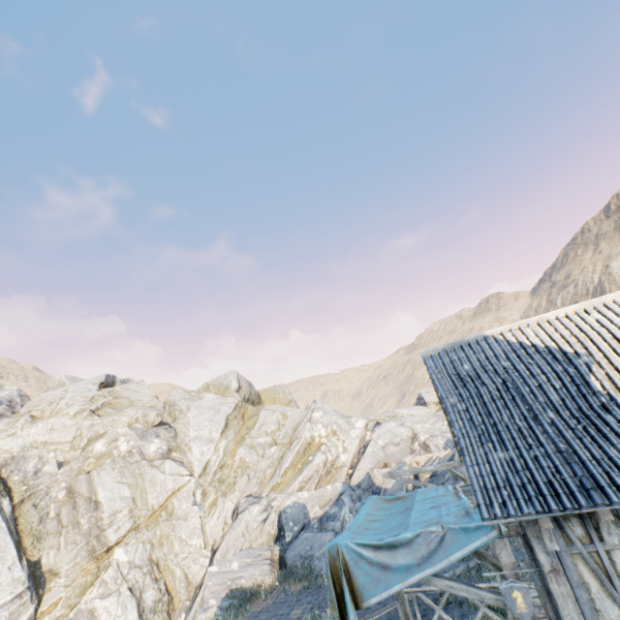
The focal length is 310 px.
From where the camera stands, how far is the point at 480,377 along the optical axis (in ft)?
22.0

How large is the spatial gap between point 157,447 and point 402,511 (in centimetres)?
2200

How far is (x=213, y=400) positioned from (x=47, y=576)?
13906 millimetres

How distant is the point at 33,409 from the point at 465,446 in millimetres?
32657

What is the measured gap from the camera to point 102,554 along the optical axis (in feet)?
61.5

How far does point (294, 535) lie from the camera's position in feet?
51.9

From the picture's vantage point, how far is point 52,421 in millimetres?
23938

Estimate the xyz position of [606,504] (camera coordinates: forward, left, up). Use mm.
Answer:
(4250, -4071, -2663)

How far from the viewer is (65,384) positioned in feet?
102

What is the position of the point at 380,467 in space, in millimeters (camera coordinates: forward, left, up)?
(19266, -4365, -9783)

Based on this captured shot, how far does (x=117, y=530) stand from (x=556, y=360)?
25.0 m

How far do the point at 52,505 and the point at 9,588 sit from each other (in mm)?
4495

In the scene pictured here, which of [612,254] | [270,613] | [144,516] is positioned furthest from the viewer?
[612,254]

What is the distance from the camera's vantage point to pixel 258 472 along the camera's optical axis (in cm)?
2200

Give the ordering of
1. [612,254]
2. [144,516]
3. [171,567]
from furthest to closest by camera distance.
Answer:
1. [612,254]
2. [144,516]
3. [171,567]

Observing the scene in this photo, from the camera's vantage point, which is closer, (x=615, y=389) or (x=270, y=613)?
(x=615, y=389)

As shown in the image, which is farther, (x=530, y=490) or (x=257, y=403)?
(x=257, y=403)

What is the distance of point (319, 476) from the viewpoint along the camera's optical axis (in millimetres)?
19281

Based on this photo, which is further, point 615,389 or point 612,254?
point 612,254

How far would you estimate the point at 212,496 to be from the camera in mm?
21281

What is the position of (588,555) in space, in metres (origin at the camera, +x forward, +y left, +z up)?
(4.50, -4.05, -3.57)

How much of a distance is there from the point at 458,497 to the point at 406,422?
1540 centimetres

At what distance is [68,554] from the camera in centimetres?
1908
